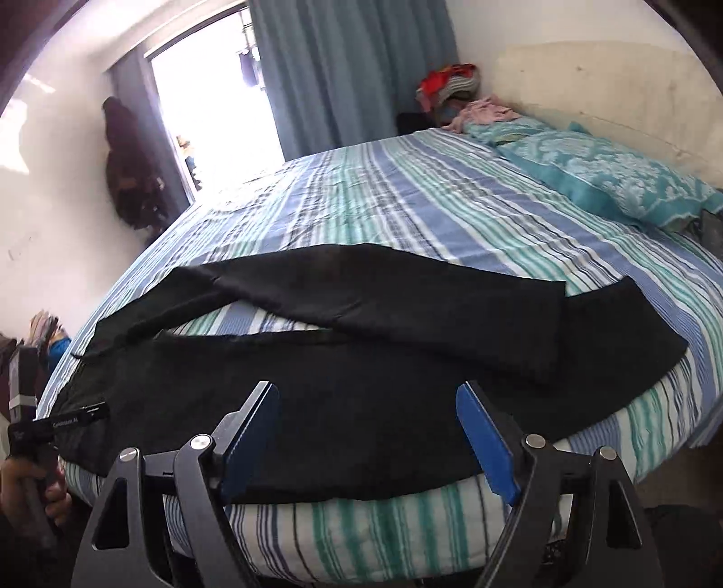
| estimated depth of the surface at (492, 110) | 38.5 inches |
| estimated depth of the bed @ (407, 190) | 25.8 inches |
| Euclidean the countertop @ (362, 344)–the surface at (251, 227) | no countertop visible |
